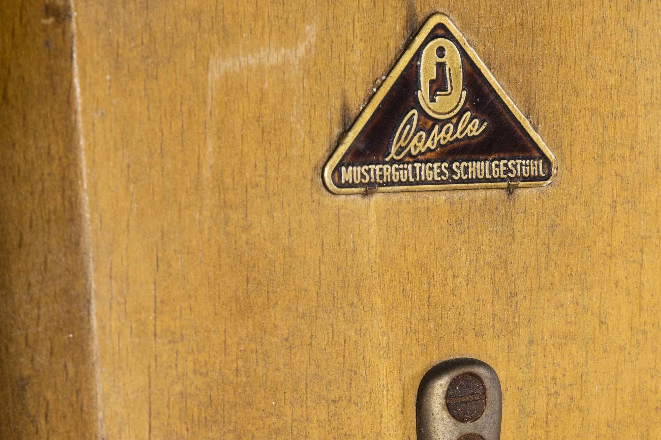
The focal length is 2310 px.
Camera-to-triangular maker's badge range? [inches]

15.7 inches.

